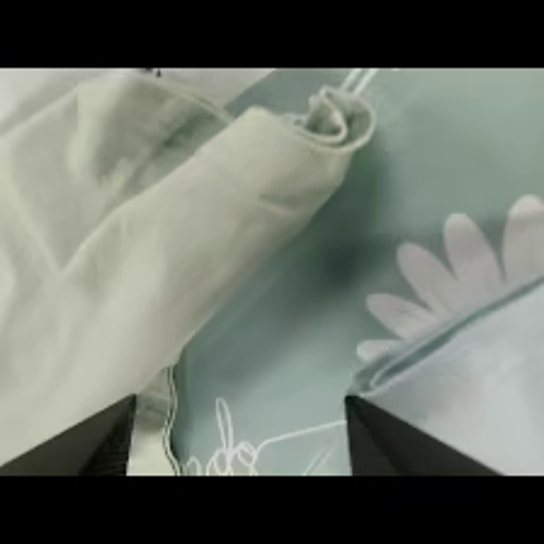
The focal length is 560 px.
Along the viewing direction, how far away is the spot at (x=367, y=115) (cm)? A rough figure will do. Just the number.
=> 19
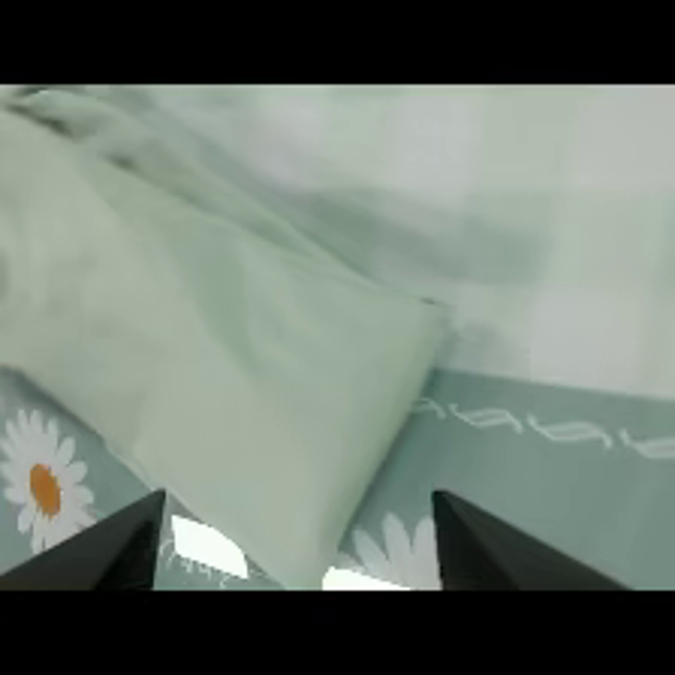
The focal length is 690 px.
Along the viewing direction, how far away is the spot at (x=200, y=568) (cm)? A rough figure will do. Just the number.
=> 45
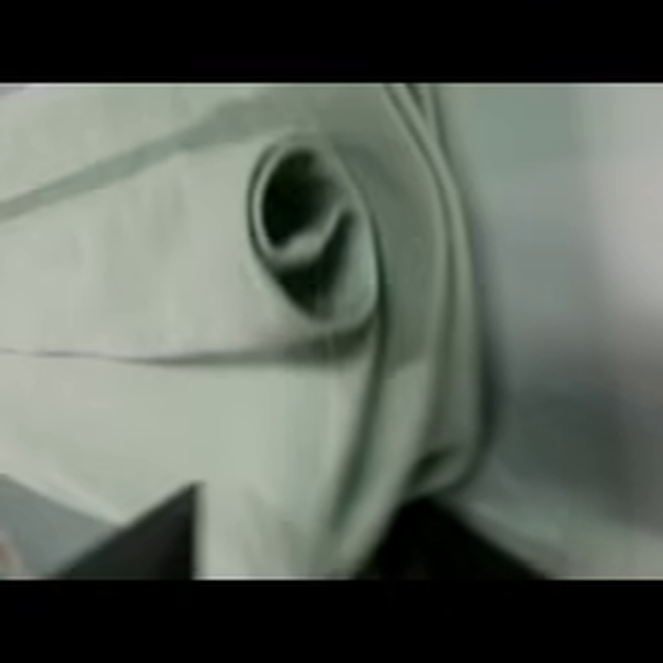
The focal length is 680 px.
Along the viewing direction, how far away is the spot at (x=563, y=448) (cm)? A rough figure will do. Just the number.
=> 13
